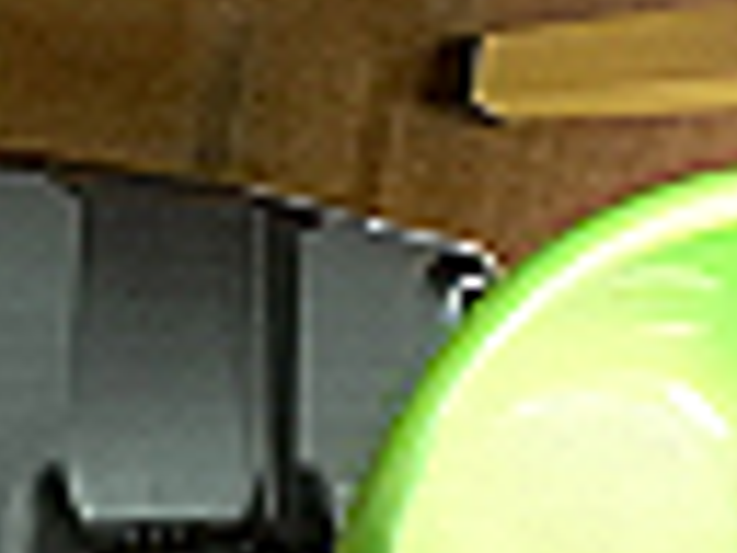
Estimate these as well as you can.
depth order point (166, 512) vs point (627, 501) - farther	point (166, 512)
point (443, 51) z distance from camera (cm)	127.7
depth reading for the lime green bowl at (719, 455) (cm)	17.4
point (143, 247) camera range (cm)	75.0
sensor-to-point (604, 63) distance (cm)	110.2
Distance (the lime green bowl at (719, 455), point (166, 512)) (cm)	61.9
